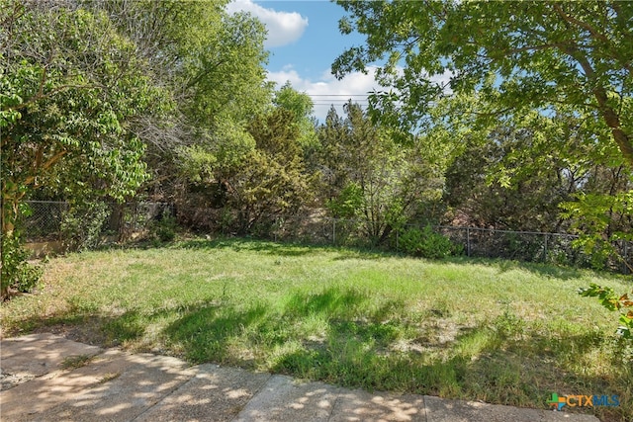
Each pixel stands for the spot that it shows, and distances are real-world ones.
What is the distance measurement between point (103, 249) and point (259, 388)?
8.72 meters

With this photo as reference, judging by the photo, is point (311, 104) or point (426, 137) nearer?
point (426, 137)

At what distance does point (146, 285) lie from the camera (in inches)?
233

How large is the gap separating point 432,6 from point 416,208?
8.87m

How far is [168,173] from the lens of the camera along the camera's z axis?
12094 mm

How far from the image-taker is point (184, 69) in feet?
31.6

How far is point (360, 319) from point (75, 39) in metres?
5.04

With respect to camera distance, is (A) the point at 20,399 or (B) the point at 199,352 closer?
(A) the point at 20,399

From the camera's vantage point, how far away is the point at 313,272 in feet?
23.8

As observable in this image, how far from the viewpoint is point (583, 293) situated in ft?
10.2

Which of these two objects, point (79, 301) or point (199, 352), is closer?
point (199, 352)

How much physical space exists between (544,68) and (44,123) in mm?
5567

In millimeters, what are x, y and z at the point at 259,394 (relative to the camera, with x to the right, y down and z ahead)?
(-429, 1389, 2590)

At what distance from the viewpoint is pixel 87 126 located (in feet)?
13.8

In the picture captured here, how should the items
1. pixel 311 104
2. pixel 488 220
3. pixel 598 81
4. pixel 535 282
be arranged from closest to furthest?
1. pixel 598 81
2. pixel 535 282
3. pixel 488 220
4. pixel 311 104

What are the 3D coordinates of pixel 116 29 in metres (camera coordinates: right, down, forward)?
(-3.28, -2.98, 5.62)

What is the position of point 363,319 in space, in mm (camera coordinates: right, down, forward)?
(601, 1392, 4391)

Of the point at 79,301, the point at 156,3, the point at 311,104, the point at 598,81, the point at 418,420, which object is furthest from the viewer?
the point at 311,104

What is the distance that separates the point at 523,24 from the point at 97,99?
4511 mm

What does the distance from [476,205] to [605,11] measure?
9.65 metres

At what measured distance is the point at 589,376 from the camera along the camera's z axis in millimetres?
2877

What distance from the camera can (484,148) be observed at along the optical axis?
36.9ft

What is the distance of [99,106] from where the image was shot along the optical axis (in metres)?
4.27
